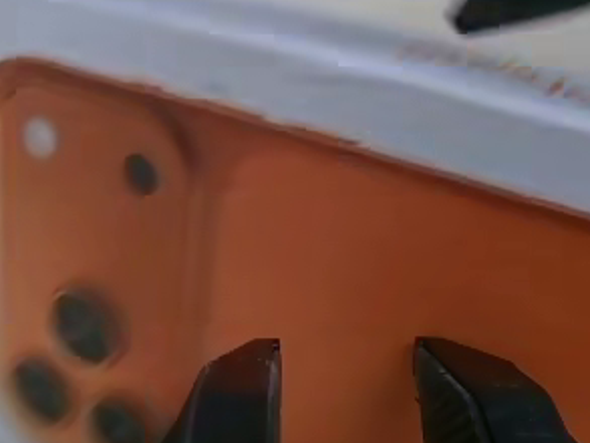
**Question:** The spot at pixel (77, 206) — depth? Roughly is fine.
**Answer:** 13cm.

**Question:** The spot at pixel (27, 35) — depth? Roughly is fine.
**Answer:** 12cm.

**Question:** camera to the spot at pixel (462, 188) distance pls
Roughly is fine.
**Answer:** 10cm.

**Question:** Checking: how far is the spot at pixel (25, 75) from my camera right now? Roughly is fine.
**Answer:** 13cm.

